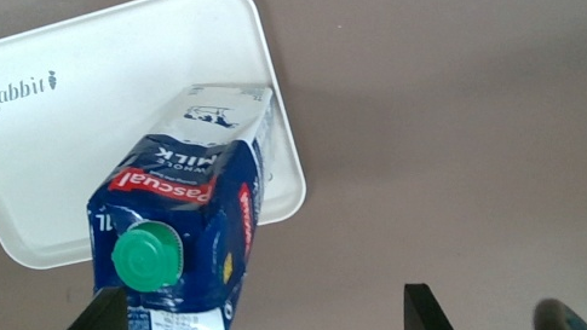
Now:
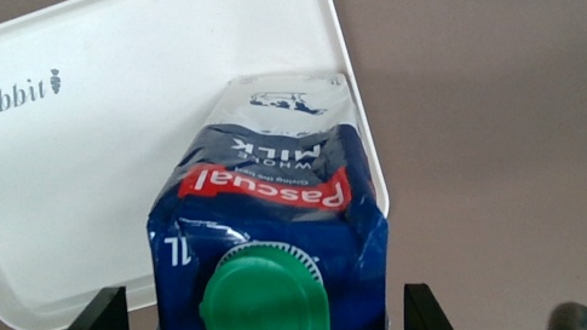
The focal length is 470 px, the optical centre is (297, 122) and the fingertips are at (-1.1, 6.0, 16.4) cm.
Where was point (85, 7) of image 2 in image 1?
[74, 26]
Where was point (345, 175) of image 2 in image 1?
[215, 182]
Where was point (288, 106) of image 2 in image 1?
[211, 120]
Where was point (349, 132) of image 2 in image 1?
[238, 146]
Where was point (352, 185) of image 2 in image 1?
[215, 189]
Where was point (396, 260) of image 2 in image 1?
[314, 233]
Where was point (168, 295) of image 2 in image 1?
[98, 247]
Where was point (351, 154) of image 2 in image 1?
[228, 166]
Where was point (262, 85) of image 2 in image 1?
[202, 97]
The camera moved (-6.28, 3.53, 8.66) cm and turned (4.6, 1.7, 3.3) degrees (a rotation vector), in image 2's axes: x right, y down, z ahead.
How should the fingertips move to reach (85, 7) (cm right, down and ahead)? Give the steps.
In image 1: (74, 26)
Lens distortion: small
Without the rotation = (74, 26) rotated by (-4.6, -1.7, -3.3) degrees = (55, 77)
Disparity in y = 77 - 7 = 70 px
Pixels from centre = 77 - 122 = -45 px
Depth = (focal length * move down - pixels from centre * move ahead) / disparity = (470 * 3.53 - (-45) * 8.66) / 70 = (1659.1 - (-389.7)) / 70 = 2048.8 / 70 = 29.3 cm
Right of the camera = (x - centre x) * depth / focal length = (85 - 297) * 29.3 / 470 = -13.2 cm
Down from the camera = (y - centre y) * depth / focal length = (7 - 122) * 29.3 / 470 = -7.2 cm
From the fingertips = (right, down, depth) - fingertips = (-13.2, -7.2, 29.3) - (-1.1, 6.0, 16.4) = (-12.1, -13.2, 12.9) cm
Between the fingers? no
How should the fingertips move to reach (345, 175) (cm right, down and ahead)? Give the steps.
In image 1: (215, 182)
Lens distortion: small
Without the rotation = (215, 182) rotated by (-4.6, -1.7, -3.3) degrees = (204, 226)
Disparity in x = 204 - 345 = -141 px
Pixels from centre = 204 - 297 = -93 px
Depth = (focal length * move right - pixels from centre * move ahead) / disparity = (470 * (-6.28) - (-93) * 8.66) / (-141) = (-2951.6 - (-805.38)) / (-141) = -2146.22 / (-141) = 15.2 cm
Right of the camera = (x - centre x) * depth / focal length = (345 - 297) * 15.2 / 470 = 1.6 cm
Down from the camera = (y - centre y) * depth / focal length = (175 - 122) * 15.2 / 470 = 1.7 cm
From the fingertips = (right, down, depth) - fingertips = (1.6, 1.7, 15.2) - (-1.1, 6.0, 16.4) = (2.7, -4.3, -1.2) cm
Between the fingers? no
